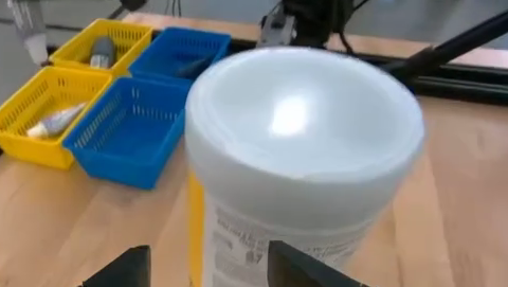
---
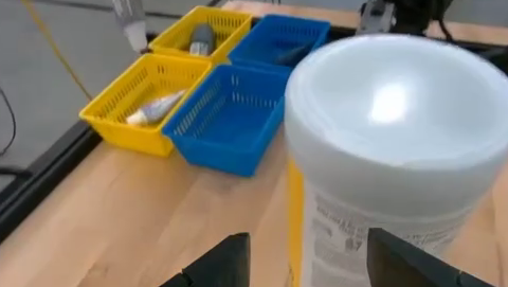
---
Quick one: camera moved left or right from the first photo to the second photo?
Left
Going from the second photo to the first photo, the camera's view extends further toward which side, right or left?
Right
